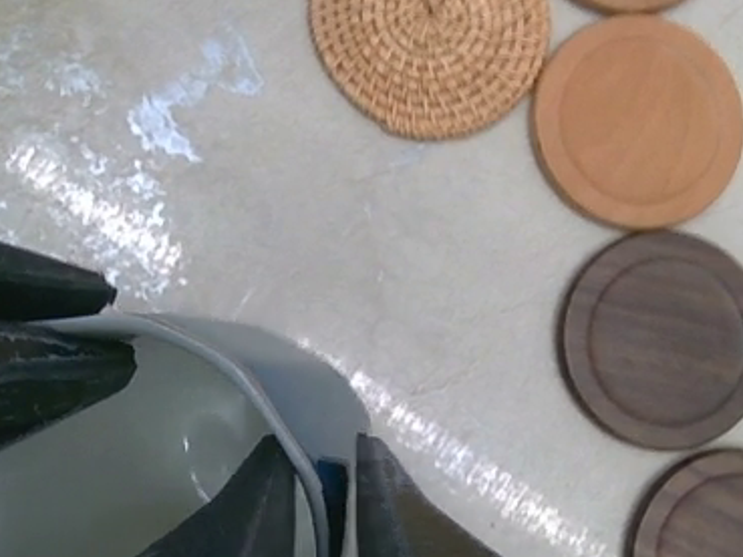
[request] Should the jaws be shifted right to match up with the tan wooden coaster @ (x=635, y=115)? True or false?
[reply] True.
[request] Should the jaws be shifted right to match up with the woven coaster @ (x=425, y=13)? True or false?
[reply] True.
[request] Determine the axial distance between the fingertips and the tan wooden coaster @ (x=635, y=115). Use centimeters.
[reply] 20.3 cm.
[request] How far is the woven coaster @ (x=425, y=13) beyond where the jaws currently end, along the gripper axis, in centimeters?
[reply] 23.0 cm.
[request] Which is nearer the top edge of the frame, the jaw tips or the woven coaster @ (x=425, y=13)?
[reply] The woven coaster @ (x=425, y=13).
